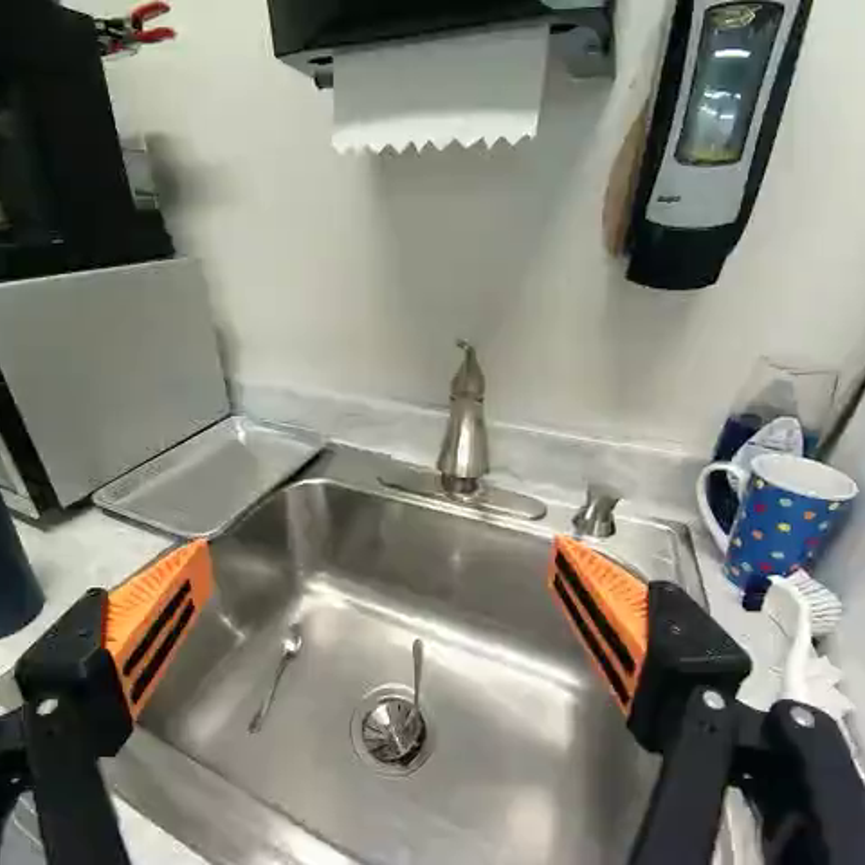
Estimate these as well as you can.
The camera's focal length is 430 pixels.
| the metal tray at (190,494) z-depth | 65.4 cm |
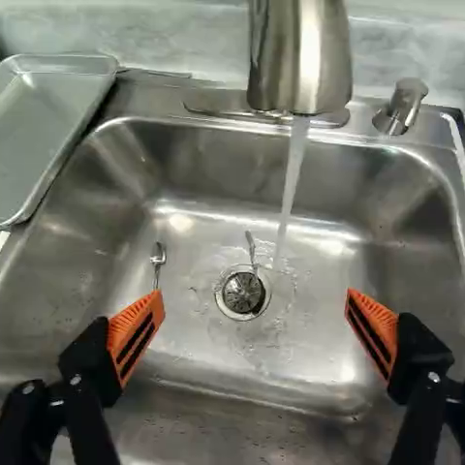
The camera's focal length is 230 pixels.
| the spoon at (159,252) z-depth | 47.7 cm |
